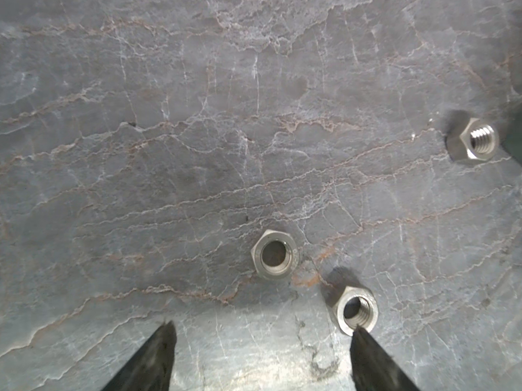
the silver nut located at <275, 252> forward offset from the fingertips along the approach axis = 5.0 cm.
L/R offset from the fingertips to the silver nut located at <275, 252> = Right 0.9 cm.
